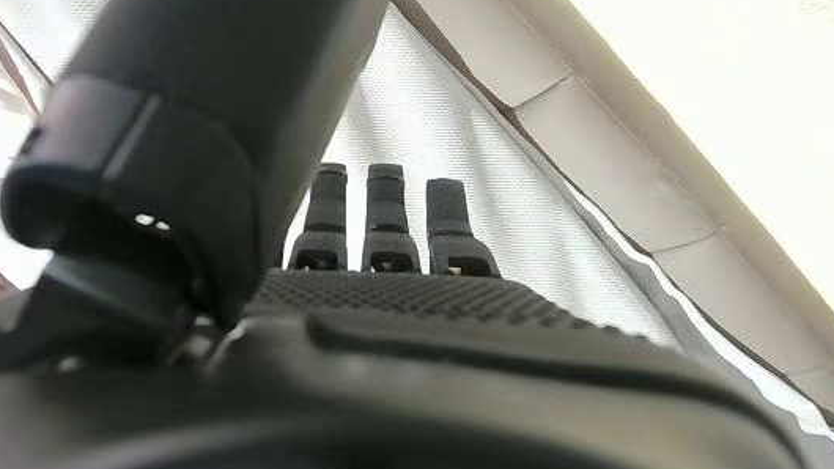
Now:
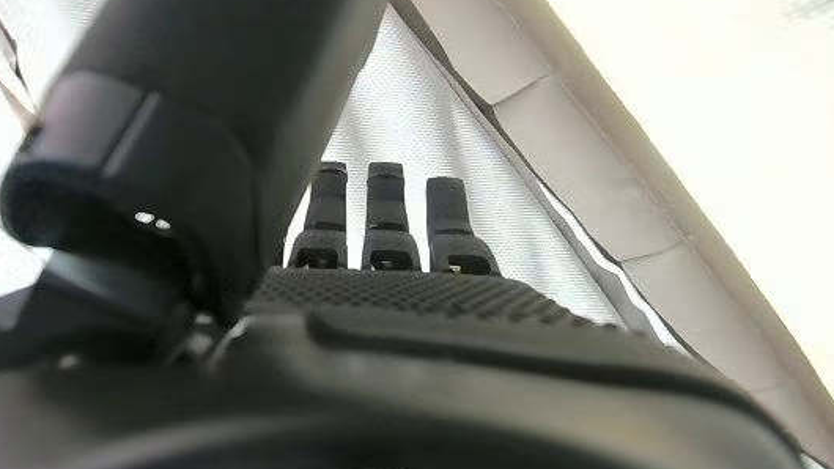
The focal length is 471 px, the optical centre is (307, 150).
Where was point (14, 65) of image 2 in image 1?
hidden
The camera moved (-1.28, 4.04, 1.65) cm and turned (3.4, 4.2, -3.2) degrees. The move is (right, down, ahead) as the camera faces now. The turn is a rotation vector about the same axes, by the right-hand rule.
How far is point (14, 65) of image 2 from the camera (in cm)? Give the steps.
In image 1: hidden, so can't triangulate
Depth by eye ≈ 38.5 cm
